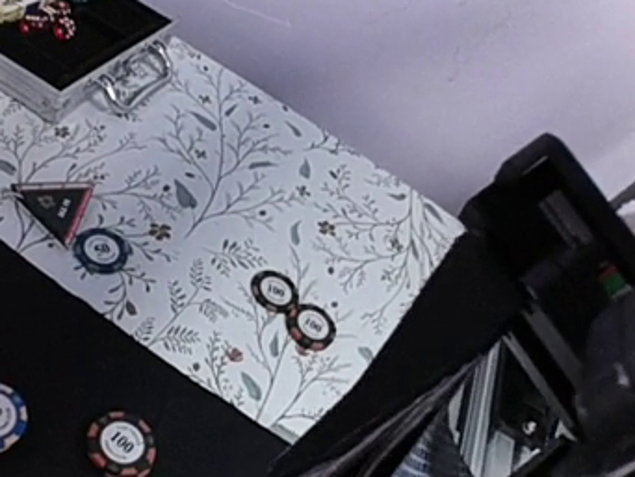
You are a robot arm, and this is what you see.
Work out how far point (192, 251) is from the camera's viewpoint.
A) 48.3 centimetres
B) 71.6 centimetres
A) 48.3 centimetres
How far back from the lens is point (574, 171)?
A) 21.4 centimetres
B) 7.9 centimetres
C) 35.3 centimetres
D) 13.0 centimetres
D) 13.0 centimetres
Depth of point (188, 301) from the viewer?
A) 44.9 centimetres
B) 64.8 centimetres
A) 44.9 centimetres
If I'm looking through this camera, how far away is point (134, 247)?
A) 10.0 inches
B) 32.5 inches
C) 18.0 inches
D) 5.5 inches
C) 18.0 inches
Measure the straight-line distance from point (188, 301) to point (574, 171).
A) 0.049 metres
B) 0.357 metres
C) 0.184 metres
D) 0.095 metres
B) 0.357 metres
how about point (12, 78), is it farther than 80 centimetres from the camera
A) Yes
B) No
B) No
